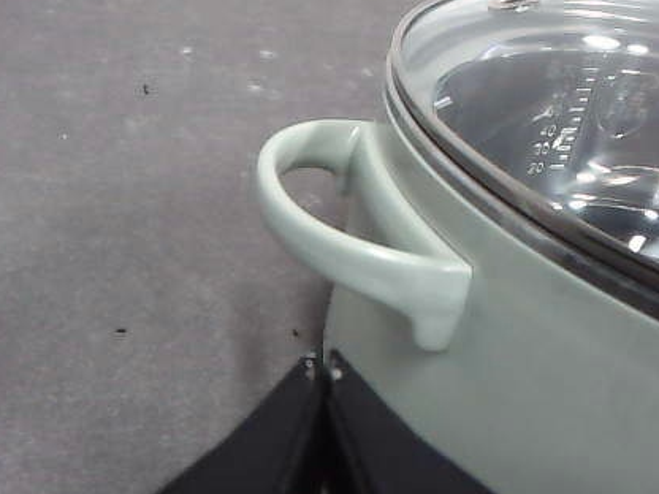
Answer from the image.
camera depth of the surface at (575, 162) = 32.3 centimetres
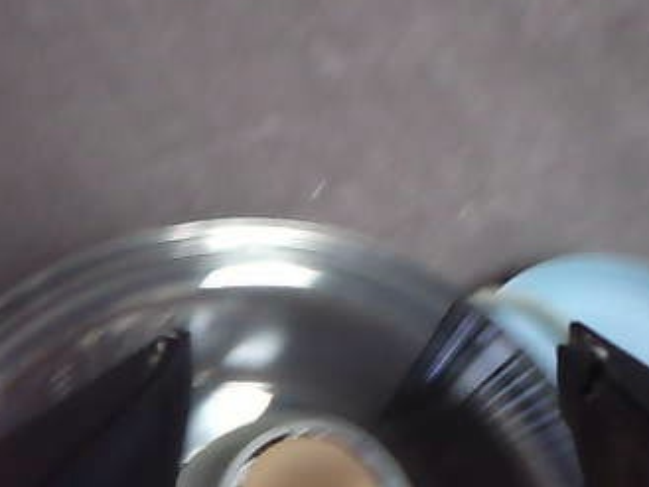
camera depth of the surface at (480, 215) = 54.0 centimetres
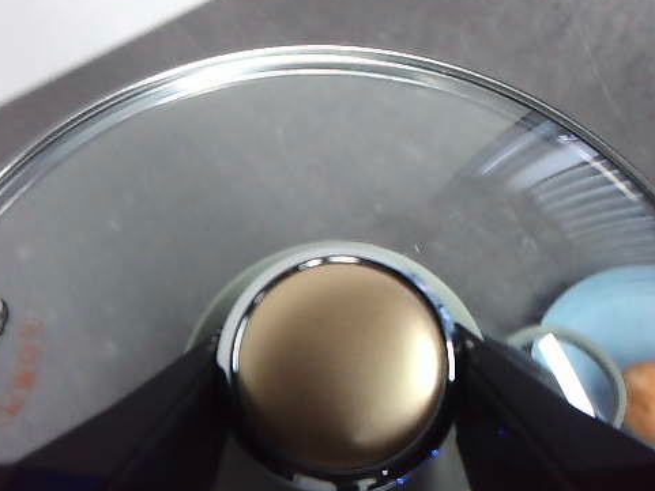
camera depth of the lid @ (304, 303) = 10.7 centimetres
